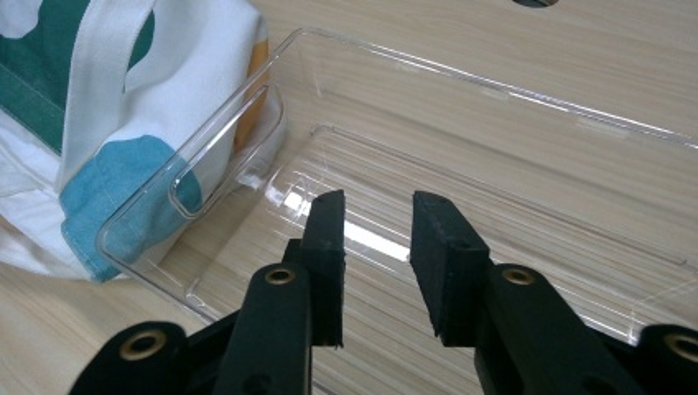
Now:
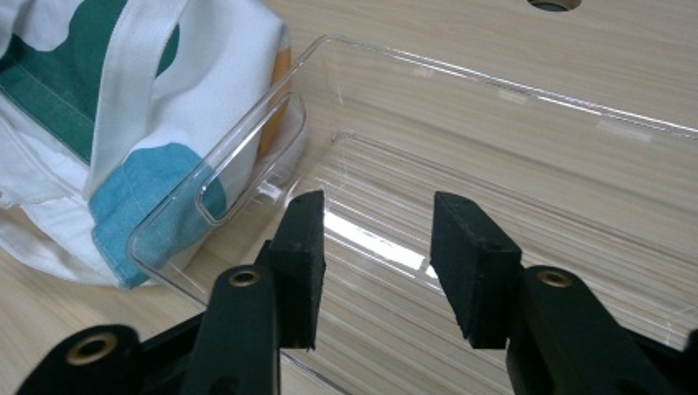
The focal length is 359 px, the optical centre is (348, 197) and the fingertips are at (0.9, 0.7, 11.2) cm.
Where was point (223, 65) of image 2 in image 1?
[198, 56]
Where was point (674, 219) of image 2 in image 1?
[639, 213]
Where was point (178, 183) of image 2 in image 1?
[150, 176]
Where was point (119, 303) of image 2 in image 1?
[94, 298]
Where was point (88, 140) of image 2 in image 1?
[59, 132]
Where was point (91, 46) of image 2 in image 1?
[61, 34]
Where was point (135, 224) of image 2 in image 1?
[106, 218]
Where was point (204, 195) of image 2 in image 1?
[178, 188]
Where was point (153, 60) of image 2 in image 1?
[125, 50]
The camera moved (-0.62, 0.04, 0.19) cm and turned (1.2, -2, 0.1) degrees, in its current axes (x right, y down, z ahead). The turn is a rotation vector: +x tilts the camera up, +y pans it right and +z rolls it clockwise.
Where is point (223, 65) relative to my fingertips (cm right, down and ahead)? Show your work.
Same point in image 1: (198, 56)
Lens distortion: small
With the camera's turn undone = (198, 56) rotated by (-1.2, 2, -0.1) degrees = (213, 67)
Parallax in x = 213 − 223 = -10 px
Pixels from centre = 213 − 348 = -135 px
Depth = (focal length × move right − pixels from centre × move ahead) / parallax = (359 × (-0.62) − (-135) × 0.19) / (-10) = (-222.58 − (-25.65)) / (-10) = -196.93 / (-10) = 19.7 cm
Right of the camera = (x − centre x) × depth / focal length = (223 − 348) × 19.7 / 359 = -6.9 cm
Down from the camera = (y − centre y) × depth / focal length = (65 − 197) × 19.7 / 359 = -7.2 cm
From the fingertips = (right, down, depth) − fingertips = (-6.9, -7.2, 19.7) − (0.9, 0.7, 11.2) = (-7.8, -7.9, 8.5) cm
Between the fingers? no
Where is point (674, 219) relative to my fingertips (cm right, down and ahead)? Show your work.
Same point in image 1: (639, 213)
Lens distortion: small
With the camera's turn undone = (639, 213) rotated by (-1.2, 2, -0.1) degrees = (661, 221)
Parallax in x = 661 − 674 = -13 px
Pixels from centre = 661 − 348 = 313 px
Depth = (focal length × move right − pixels from centre × move ahead) / parallax = (359 × (-0.62) − 313 × 0.19) / (-13) = (-222.58 − 59.47) / (-13) = -282.05 / (-13) = 21.7 cm
Right of the camera ≈ 19.9 cm
Down from the camera ≈ 1.4 cm
From the fingertips = (right, down, depth) − fingertips = (19.9, 1.4, 21.7) − (0.9, 0.7, 11.2) = (19.0, 0.7, 10.5) cm
Between the fingers? no
